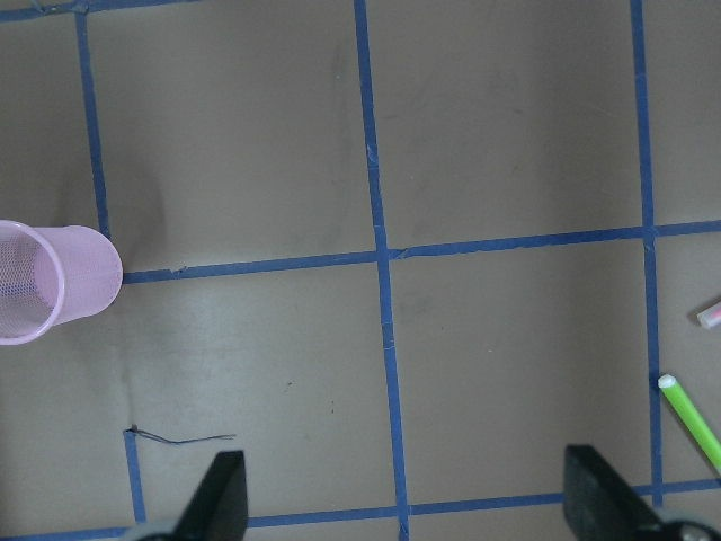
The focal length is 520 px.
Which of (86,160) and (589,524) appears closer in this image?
(589,524)

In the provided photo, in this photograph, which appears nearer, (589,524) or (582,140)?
(589,524)

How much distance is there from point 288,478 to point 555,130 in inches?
15.58

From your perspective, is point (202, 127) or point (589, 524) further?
point (202, 127)

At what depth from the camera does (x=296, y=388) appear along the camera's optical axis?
47.9 centimetres

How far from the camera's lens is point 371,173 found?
46.2 cm

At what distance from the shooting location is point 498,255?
46.7 centimetres

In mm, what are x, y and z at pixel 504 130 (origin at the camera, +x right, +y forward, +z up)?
(123, 458, 123)

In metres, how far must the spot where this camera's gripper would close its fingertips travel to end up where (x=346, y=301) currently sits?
0.314

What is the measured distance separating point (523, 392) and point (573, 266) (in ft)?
0.403

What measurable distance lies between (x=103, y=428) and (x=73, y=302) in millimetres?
153

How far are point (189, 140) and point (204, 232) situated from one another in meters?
0.082

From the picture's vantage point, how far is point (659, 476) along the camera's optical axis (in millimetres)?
482

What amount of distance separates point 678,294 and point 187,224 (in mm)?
444

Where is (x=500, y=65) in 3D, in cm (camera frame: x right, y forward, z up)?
(11.9, 45.3, 17.7)

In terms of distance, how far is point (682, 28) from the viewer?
17.67 inches

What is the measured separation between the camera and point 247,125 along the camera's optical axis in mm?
459

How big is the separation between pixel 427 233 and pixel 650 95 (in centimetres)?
22.7

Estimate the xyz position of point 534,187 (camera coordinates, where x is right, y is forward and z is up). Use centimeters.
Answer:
(15.1, 46.2, 7.3)

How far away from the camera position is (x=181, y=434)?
0.484 meters

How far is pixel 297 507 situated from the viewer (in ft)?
1.604

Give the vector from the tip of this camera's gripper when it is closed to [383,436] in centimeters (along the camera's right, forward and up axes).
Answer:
(0.7, 32.2, -9.5)

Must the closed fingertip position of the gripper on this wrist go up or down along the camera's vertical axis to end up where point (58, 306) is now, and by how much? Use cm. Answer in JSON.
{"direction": "up", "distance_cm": 3.2}

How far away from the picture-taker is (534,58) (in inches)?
17.80

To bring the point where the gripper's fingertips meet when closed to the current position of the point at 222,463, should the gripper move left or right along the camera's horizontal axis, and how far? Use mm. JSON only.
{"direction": "left", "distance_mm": 48}
